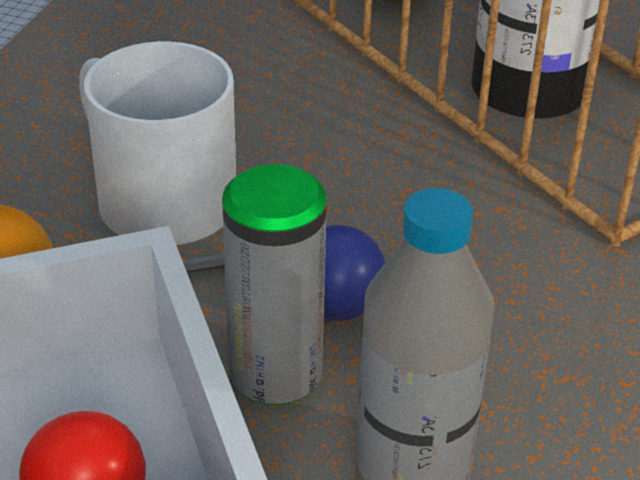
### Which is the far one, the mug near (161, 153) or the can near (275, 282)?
The mug is the farther one.

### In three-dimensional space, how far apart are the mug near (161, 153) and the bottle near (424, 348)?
Around 26.3 centimetres, point to point.

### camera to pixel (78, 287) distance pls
70.1 centimetres or so.

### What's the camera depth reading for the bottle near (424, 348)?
Roughly 57.1 centimetres.

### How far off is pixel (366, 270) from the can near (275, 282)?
About 9.7 centimetres, straight-line.

